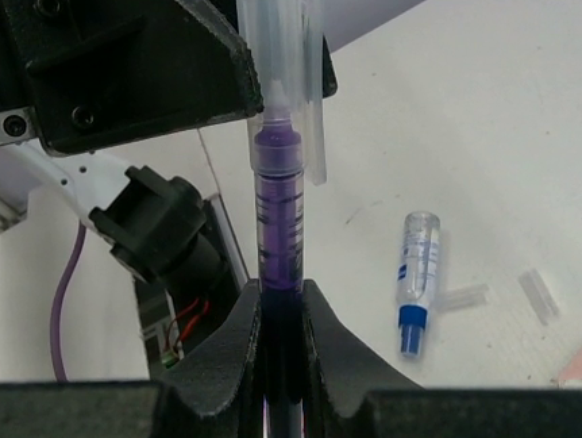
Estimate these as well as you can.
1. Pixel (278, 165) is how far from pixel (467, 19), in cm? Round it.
63 centimetres
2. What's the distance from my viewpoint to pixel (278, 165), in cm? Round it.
9 centimetres
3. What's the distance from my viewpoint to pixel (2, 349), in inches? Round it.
24 inches
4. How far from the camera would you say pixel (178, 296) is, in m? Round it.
0.53 metres
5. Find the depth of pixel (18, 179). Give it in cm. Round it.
74 centimetres
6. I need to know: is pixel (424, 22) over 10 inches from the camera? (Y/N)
Y
